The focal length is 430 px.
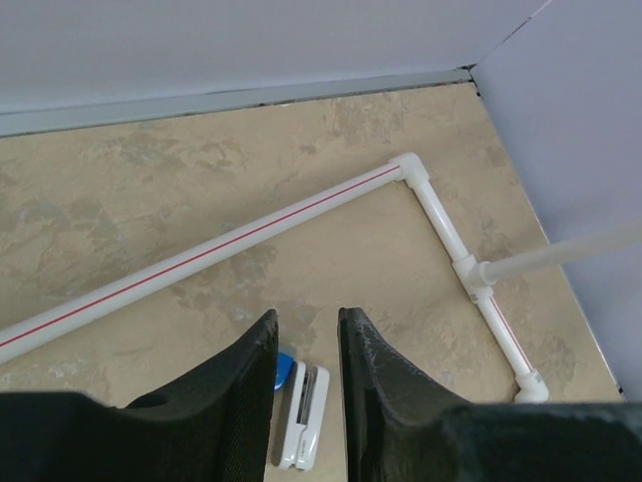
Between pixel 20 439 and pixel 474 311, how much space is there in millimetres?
647

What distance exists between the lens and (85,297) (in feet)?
1.292

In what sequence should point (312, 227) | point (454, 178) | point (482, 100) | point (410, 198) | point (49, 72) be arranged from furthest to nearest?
point (482, 100)
point (454, 178)
point (410, 198)
point (312, 227)
point (49, 72)

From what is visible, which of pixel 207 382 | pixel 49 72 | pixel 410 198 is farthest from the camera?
pixel 410 198

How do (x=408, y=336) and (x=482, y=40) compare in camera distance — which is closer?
(x=408, y=336)

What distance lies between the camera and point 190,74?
496mm

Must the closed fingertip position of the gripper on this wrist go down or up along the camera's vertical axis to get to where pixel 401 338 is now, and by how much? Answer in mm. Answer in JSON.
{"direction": "down", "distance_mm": 99}

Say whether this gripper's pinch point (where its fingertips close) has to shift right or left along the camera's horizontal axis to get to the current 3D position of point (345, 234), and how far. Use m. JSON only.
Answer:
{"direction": "right", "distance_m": 0.033}

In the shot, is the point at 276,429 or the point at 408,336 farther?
the point at 408,336

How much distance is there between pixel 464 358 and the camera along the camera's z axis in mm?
585

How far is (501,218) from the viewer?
2.341ft

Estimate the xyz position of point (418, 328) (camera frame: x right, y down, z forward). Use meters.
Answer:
(0.130, 0.116, 0.565)

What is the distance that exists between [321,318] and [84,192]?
0.282 metres

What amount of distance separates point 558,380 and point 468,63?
0.588 metres

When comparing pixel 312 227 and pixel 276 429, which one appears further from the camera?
pixel 312 227

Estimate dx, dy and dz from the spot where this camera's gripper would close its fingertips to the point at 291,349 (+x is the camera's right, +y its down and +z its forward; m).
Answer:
(-0.031, 0.093, 0.327)

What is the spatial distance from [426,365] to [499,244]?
25.7 centimetres

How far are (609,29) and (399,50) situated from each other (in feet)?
1.075

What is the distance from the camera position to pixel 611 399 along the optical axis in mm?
707

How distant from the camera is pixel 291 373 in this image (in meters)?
0.449

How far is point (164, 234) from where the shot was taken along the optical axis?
1.492 ft

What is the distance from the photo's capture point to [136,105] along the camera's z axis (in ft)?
1.604

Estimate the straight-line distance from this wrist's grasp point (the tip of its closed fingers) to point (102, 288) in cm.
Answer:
32.3

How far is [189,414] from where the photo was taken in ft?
0.206

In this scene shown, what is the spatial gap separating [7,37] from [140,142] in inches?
5.64

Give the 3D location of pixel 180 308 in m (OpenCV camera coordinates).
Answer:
(-0.142, 0.068, 0.440)

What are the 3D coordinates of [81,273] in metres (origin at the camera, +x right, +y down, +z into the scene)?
(-0.223, 0.031, 0.410)
